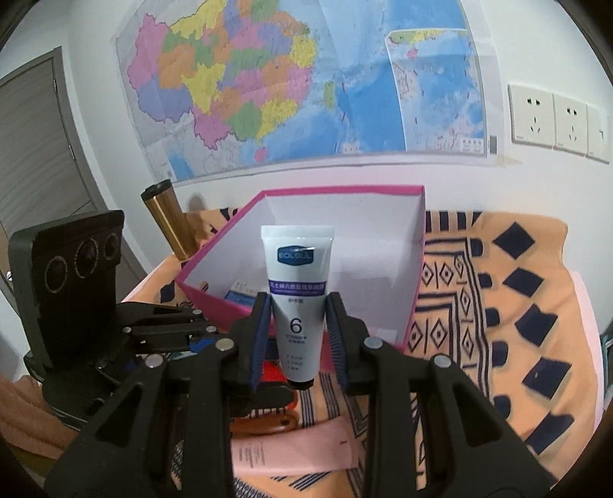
1. Find the distance between the white tube at <297, 302> and the camera.
110 millimetres
2. camera to point <323, 315> longer than camera to point <372, 171>? Return a boolean.
False
3. The pink box at <345, 189> — depth?
356 millimetres
4. Find the depth of point <454, 148>.
270 millimetres
5. how far behind point <406, 85>, depth-wise, is point <436, 238>?
81 millimetres
6. Where along the depth axis is point <287, 69>, counting from the camera?
314 millimetres
7. I'd like to know the distance between the pink box at <345, 189> and the white tube at <297, 302>.
279 millimetres
